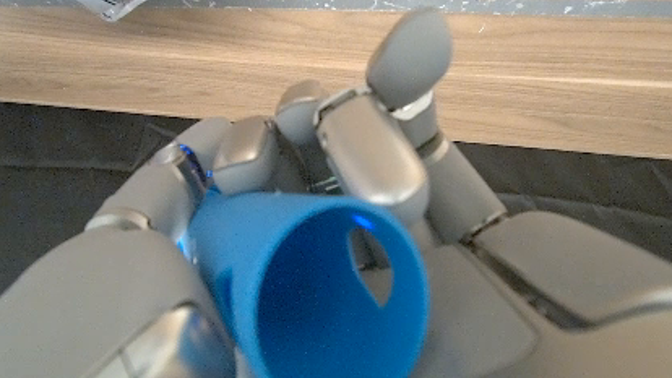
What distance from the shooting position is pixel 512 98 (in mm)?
432

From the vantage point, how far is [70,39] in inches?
16.09

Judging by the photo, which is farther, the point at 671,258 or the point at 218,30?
the point at 671,258

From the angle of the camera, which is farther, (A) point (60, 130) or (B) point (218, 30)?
(A) point (60, 130)

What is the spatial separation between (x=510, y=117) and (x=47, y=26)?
0.568 meters

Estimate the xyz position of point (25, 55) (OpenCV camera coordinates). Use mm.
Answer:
(-430, -169, 456)

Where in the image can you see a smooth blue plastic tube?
[310,312]

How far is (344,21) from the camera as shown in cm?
33.8

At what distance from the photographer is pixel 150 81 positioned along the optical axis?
483 mm

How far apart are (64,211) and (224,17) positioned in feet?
1.583

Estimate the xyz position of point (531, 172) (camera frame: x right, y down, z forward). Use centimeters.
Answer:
(27.1, -2.2, 53.7)

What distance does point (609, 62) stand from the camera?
36.2cm

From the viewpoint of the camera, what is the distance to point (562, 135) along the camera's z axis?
1.645ft

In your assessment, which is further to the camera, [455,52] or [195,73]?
[195,73]

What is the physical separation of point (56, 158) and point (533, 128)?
0.778 meters

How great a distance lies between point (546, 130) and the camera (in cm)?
49.3

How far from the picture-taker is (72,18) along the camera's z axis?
1.214ft

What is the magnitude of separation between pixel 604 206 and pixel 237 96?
20.41 inches
